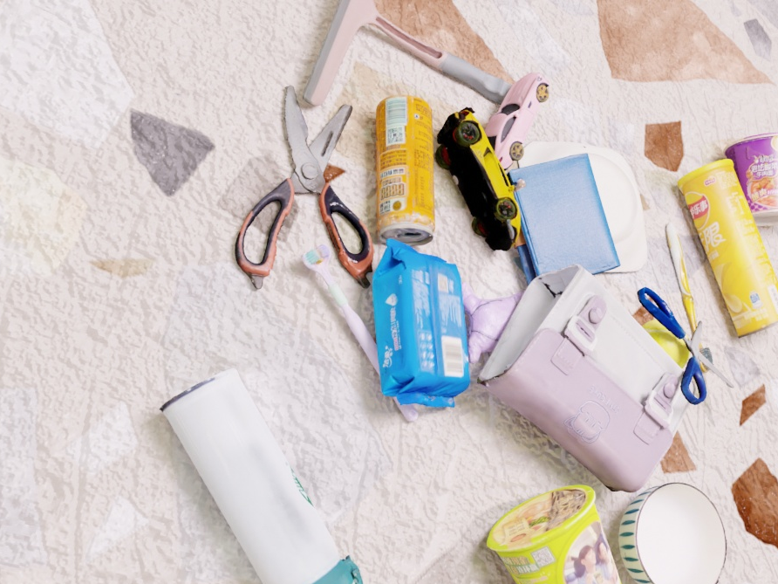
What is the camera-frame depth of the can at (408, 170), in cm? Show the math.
Edges: (403, 96), (407, 244)
True size across the view ≈ 15.0 cm
Size in pixels = √((407 − 403)² + (244 − 96)²) = 148 px
Focal length ≈ 800 px
Depth = focal length × true size ÷ size in pixels = 800 × 15.0 ÷ 148 = 81.1 cm
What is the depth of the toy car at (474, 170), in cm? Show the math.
Edges: (447, 118), (516, 246)
True size across the view ≈ 15.4 cm
Size in pixels = √((516 − 447)² + (246 − 118)²) = 145 px
Depth = focal length × true size ÷ size in pixels = 800 × 15.4 ÷ 145 = 85.0 cm
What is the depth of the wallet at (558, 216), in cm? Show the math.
Edges: (567, 156), (594, 273)
True size across the view ≈ 13.0 cm
Size in pixels = √((594 − 567)² + (273 − 156)²) = 120 px
Depth = focal length × true size ÷ size in pixels = 800 × 13.0 ÷ 120 = 86.7 cm
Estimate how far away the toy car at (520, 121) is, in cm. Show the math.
Edges: (540, 75), (500, 165)
True size across the view ≈ 10.7 cm
Size in pixels = √((540 − 500)² + (165 − 75)²) = 98 px
Depth = focal length × true size ÷ size in pixels = 800 × 10.7 ÷ 98 = 87.3 cm
